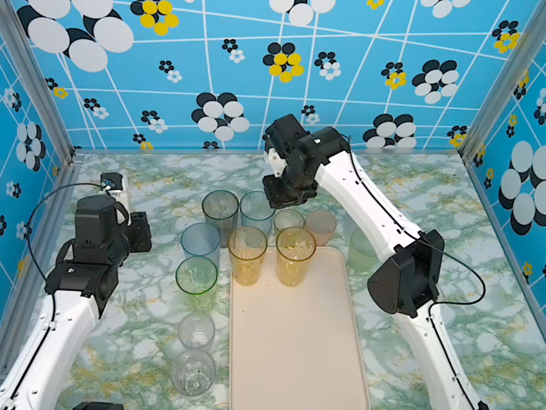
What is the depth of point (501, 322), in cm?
90.3
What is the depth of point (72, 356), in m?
0.512
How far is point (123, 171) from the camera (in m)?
1.191
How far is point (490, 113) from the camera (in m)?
1.121
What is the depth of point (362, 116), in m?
1.186
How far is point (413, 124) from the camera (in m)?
1.194
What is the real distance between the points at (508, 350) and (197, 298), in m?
0.655
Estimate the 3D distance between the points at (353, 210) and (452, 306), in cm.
46.4
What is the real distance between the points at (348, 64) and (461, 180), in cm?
45.6
